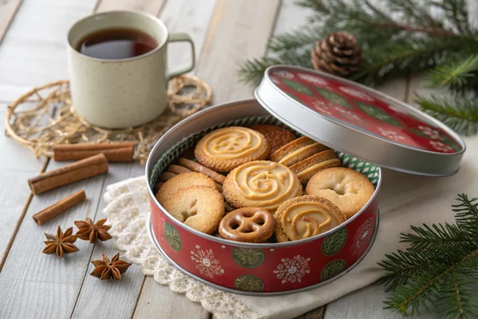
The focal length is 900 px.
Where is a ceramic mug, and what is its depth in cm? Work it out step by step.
Location: (122, 76)
Edges: (87, 121), (159, 20)
Apparent size = √((159 − 87)² + (121 − 20)²) = 124 px
Actual size ≈ 11.8 cm
Depth = focal length × actual size ÷ apparent size = 900 × 11.8 ÷ 124 = 85.6 cm
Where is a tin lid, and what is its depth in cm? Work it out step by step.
Location: (361, 121)
Edges: (260, 84), (460, 161)
Apparent size = √((460 − 260)² + (161 − 84)²) = 214 px
Actual size ≈ 18.3 cm
Depth = focal length × actual size ÷ apparent size = 900 × 18.3 ÷ 214 = 77.0 cm
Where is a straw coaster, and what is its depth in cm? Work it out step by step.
Location: (66, 127)
Edges: (7, 125), (208, 103)
Apparent size = √((208 − 7)² + (125 − 103)²) = 202 px
Actual size ≈ 20.0 cm
Depth = focal length × actual size ÷ apparent size = 900 × 20.0 ÷ 202 = 89.1 cm
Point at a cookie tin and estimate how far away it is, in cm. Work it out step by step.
Location: (254, 257)
Edges: (146, 172), (350, 268)
Apparent size = √((350 − 146)² + (268 − 172)²) = 225 px
Actual size ≈ 17.5 cm
Depth = focal length × actual size ÷ apparent size = 900 × 17.5 ÷ 225 = 70.0 cm
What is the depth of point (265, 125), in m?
0.818
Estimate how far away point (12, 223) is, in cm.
76.8
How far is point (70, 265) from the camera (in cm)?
73.1
